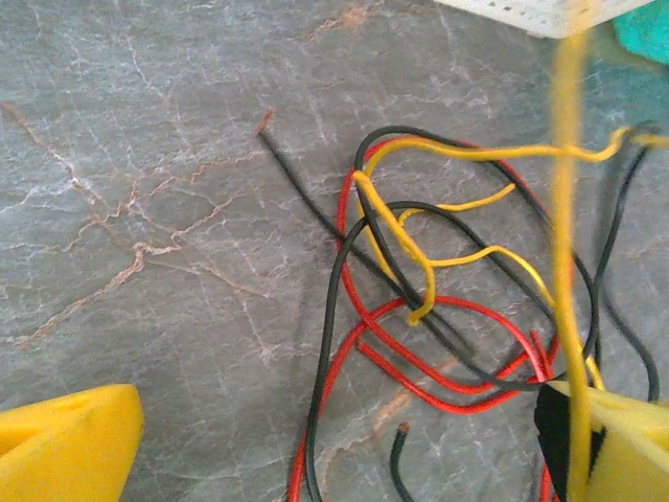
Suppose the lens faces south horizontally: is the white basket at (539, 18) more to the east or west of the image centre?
West.
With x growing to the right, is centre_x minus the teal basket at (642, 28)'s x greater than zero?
No.
